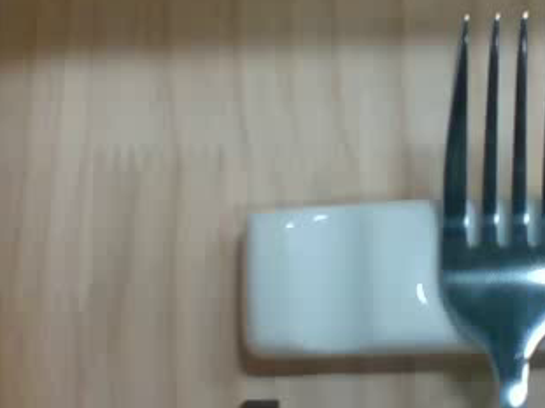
1. Give the pixel coordinates of the fork.
column 512, row 260
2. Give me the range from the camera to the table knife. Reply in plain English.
I don't see any table knife in this image.
